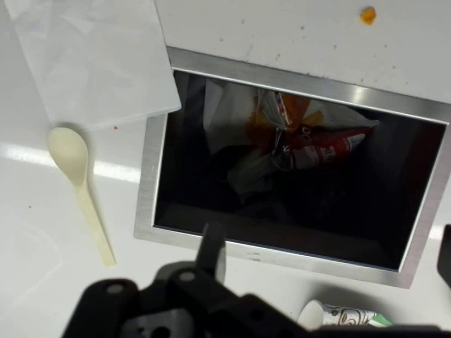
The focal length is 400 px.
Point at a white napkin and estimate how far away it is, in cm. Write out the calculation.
Pixel: (92, 40)
Opposite edges: (31, 70), (163, 36)
Size in pixels = sqrt((163 - 31)**2 + (70 - 36)**2) = 136 px
Actual size ~ 12.2 cm
Distance from the camera = focal length * actual size / size in pixels = 400 * 12.2 / 136 = 35.9 cm
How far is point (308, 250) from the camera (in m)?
0.411
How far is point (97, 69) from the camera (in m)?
0.353
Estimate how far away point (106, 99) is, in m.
0.361
